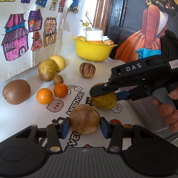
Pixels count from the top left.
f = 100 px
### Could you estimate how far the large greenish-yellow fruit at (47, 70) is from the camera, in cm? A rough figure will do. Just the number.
24

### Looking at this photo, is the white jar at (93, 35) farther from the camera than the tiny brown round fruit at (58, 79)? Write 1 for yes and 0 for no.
1

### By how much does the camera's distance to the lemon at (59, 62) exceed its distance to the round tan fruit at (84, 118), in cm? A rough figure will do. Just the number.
17

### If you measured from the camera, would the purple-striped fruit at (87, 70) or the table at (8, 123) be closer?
table

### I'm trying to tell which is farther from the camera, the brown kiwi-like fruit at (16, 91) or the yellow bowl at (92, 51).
yellow bowl

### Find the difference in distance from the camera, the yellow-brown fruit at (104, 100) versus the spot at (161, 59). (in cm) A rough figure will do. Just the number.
8

